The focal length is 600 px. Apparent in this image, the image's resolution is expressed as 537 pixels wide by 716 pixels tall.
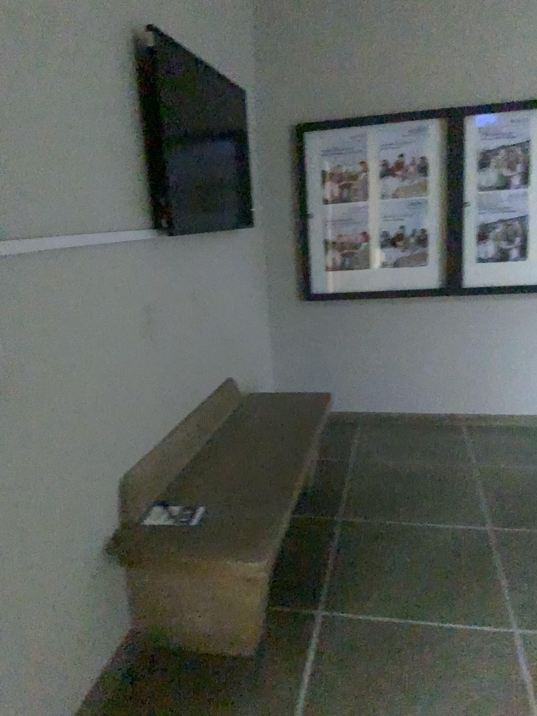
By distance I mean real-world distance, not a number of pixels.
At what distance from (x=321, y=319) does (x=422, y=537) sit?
5.82 feet

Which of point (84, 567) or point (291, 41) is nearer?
point (84, 567)

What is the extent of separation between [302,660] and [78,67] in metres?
2.03

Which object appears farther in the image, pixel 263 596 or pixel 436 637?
pixel 263 596

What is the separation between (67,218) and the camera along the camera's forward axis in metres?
1.77

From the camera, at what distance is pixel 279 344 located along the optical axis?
416cm

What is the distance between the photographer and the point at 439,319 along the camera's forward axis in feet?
12.8

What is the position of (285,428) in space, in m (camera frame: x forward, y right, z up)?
(2.84, 0.09, -0.37)

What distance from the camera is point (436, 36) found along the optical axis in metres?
3.52

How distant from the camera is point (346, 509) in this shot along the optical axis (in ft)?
9.71

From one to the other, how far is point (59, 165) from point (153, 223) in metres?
0.64

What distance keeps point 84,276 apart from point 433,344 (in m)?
2.67

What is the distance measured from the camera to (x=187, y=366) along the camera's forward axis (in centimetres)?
281

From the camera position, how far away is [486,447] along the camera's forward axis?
362 cm

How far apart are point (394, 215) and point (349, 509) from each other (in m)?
1.89

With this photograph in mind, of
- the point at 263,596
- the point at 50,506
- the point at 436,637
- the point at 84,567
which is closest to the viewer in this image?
the point at 50,506

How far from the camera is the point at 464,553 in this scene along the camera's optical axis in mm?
2527

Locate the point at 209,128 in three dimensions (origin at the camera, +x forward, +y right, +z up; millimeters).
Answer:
(2855, -276, 1062)

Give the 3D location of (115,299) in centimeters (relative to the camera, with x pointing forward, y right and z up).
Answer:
(207, -53, 18)

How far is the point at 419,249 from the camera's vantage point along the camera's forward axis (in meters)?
3.81

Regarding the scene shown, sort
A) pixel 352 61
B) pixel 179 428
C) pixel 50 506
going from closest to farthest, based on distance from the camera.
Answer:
pixel 50 506, pixel 179 428, pixel 352 61

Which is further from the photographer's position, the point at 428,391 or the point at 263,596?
the point at 428,391

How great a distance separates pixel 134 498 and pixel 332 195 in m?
2.49
